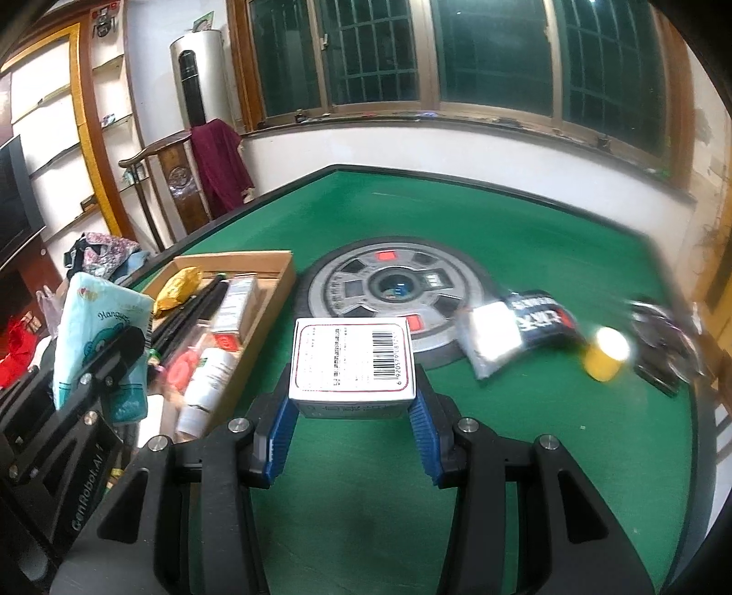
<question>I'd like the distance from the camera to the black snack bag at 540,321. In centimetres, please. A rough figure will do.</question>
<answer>19 cm</answer>
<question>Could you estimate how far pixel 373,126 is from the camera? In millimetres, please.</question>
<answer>1214 mm</answer>
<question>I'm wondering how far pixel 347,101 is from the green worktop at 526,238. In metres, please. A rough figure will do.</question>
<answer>1.50 m</answer>
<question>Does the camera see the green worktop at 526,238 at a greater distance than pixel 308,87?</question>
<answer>no</answer>
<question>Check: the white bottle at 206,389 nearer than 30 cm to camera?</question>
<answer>yes</answer>
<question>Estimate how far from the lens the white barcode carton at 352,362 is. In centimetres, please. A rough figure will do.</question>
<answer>10 cm</answer>
